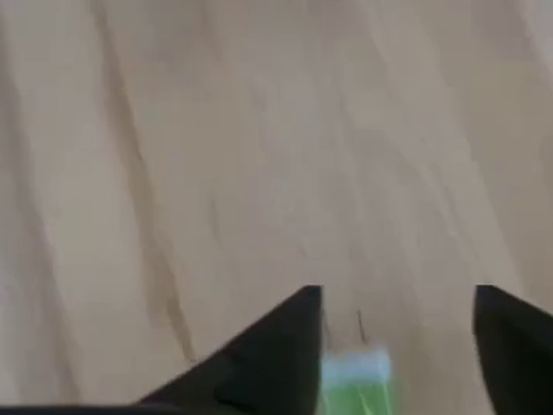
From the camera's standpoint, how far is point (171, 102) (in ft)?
0.785

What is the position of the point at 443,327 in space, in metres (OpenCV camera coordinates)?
(0.069, 0.050, 0.200)

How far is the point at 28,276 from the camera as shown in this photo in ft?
0.751

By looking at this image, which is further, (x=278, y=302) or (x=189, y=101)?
(x=189, y=101)

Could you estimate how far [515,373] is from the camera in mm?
79

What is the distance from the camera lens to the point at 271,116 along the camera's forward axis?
0.759 feet

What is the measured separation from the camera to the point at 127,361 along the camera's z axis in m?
0.215

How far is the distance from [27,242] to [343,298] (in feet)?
0.453

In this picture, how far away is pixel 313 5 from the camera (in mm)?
242

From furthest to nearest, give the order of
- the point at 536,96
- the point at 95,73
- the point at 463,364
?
the point at 95,73 → the point at 536,96 → the point at 463,364

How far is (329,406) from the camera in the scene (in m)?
0.198

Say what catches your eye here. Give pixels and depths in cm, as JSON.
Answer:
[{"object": "roll", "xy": [355, 401], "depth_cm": 19.6}]

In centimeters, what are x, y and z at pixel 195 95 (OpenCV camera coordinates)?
(-3.6, -5.1, 23.9)

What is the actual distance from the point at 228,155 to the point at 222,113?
20mm

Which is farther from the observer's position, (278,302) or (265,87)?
(265,87)

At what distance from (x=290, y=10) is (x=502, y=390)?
0.205 m

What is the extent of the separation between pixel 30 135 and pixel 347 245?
0.498 ft

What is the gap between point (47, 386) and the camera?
0.217 metres
